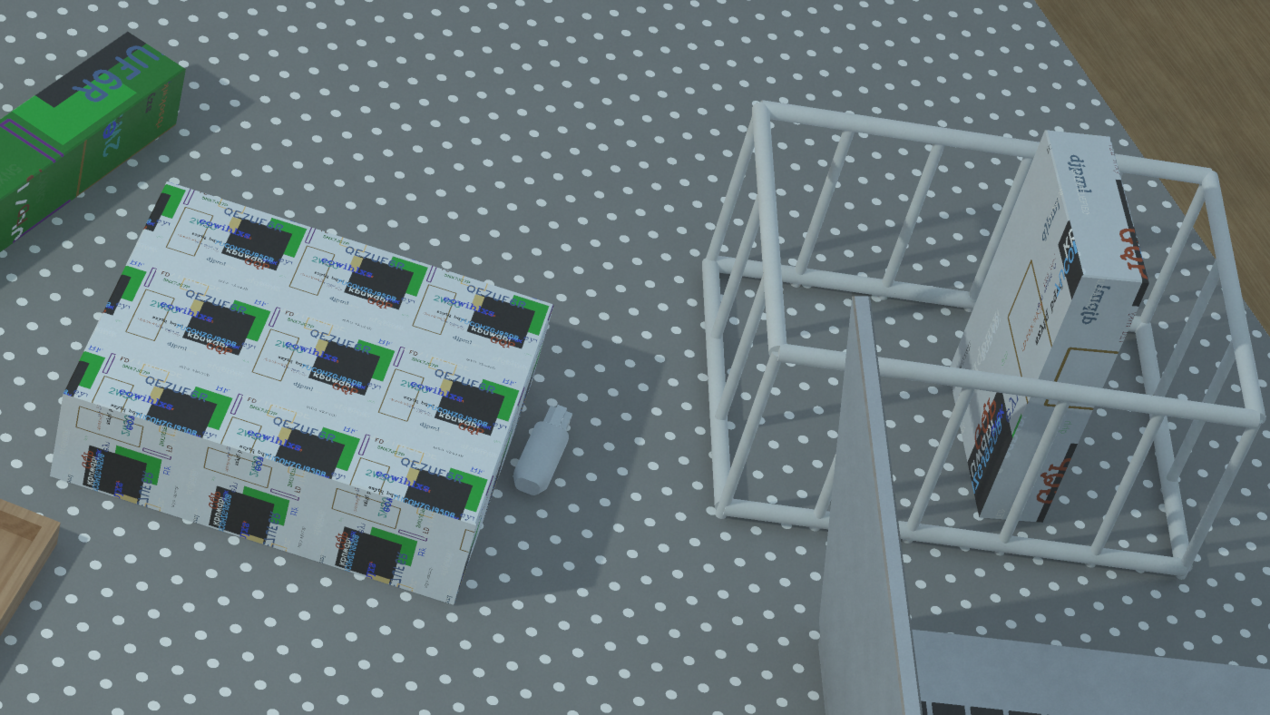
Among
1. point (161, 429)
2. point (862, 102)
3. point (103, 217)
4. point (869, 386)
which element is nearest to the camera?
point (869, 386)

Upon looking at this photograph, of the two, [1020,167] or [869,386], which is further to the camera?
[1020,167]

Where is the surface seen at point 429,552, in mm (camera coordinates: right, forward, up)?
(-96, 1714, -91)

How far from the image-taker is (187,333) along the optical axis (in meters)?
1.739

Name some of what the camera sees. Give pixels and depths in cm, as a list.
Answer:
- box (1049, 316): 177.4 cm

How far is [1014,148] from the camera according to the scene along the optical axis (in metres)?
1.875

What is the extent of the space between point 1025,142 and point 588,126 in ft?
0.835

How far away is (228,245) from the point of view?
5.862 ft

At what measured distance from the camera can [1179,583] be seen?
185.1 cm

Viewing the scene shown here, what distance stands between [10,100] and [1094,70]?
183.4 cm

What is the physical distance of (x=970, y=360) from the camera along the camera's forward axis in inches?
74.31

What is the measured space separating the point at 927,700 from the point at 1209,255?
1.332 ft

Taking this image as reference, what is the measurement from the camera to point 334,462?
170.3 cm

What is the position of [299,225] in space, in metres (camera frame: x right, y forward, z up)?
(-0.165, 1.807, 0.065)

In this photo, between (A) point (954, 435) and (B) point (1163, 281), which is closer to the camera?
(A) point (954, 435)

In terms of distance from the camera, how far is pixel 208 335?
1.742 meters

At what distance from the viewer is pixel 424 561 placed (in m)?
1.719

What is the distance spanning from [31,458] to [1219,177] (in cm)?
195.8
